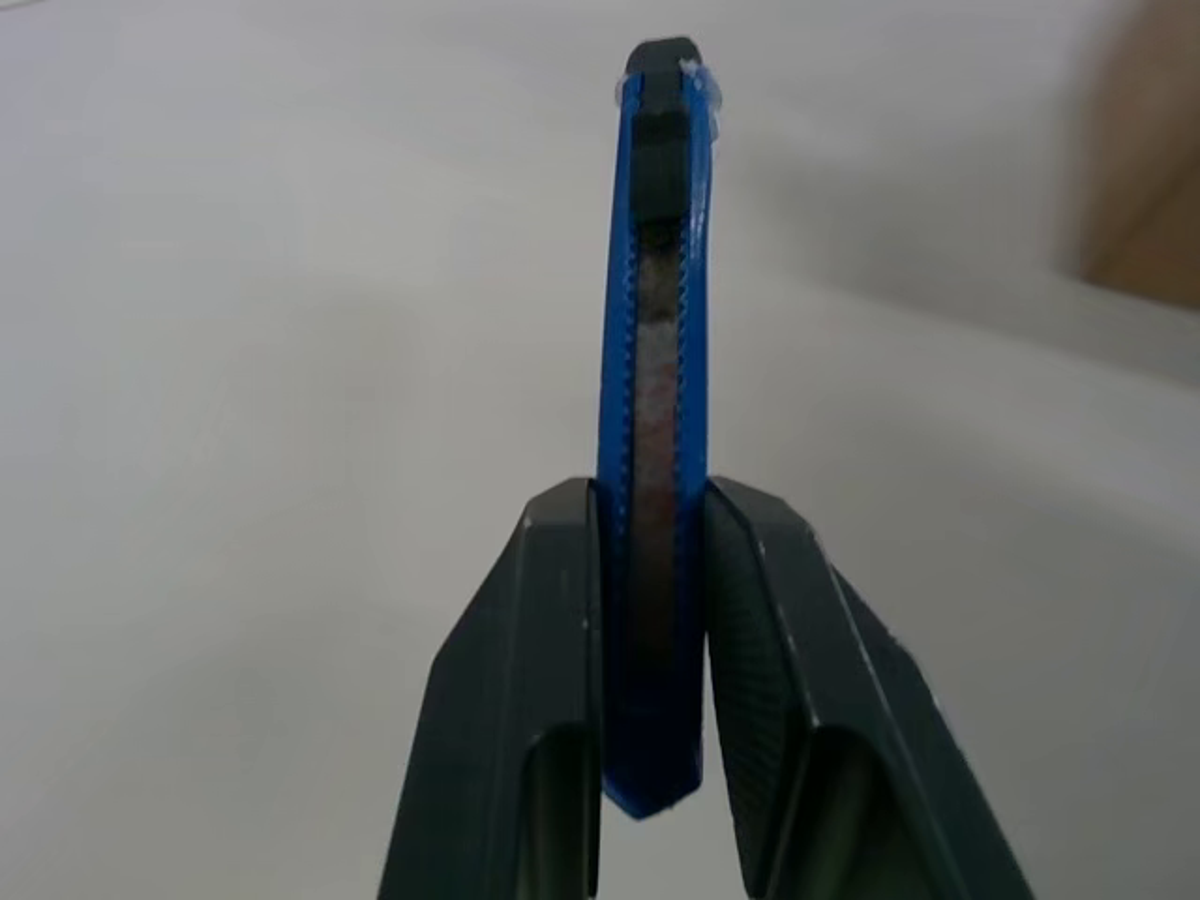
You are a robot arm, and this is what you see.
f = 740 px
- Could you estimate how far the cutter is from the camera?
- 99 mm
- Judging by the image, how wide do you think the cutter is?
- 14 mm
